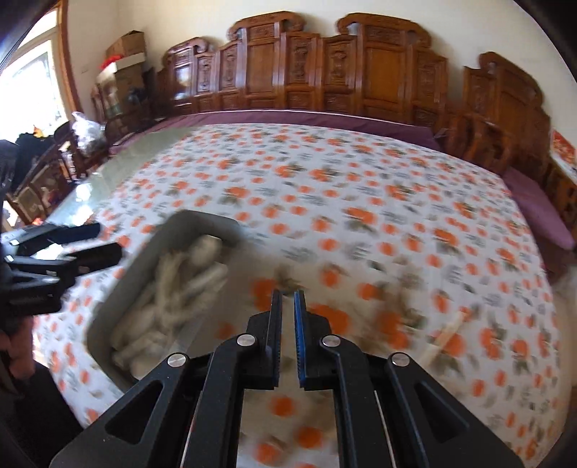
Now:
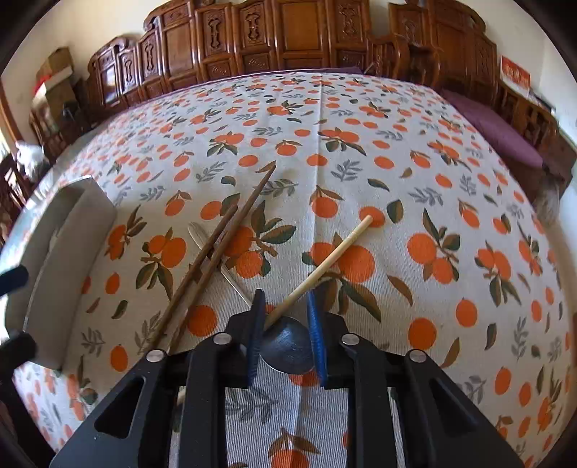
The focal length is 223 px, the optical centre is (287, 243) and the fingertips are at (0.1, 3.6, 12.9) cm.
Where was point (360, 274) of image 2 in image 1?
[455, 351]
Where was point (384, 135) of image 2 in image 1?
[472, 241]
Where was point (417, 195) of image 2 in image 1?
[489, 300]
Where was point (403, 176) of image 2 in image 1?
[483, 283]
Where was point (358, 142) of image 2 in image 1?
[457, 246]
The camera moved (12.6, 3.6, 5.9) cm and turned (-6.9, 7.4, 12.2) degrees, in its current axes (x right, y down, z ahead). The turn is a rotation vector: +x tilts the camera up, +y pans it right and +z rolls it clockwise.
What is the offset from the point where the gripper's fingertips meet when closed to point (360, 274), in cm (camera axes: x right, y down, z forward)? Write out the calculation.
Match in image 1: (455, 351)
Lens distortion: too large to triangulate
Estimated depth ≈ 13.6 cm
Right of the camera ≈ 4.7 cm
Down from the camera ≈ 2.0 cm
From the fingertips = (right, down, depth) − fingertips = (4.7, 2.0, 13.6) − (0.1, 3.6, 12.9) = (4.6, -1.6, 0.7) cm
Would the fingertips close on that exact spot? maybe
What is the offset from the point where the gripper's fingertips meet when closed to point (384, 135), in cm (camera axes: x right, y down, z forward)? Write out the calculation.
Match in image 1: (472, 241)
Lens distortion: too large to triangulate
Estimated depth ≈ 22.8 cm
Right of the camera ≈ 11.7 cm
Down from the camera ≈ -13.0 cm
From the fingertips = (right, down, depth) − fingertips = (11.7, -13.0, 22.8) − (0.1, 3.6, 12.9) = (11.6, -16.6, 9.9) cm
Would the fingertips close on that exact spot? no
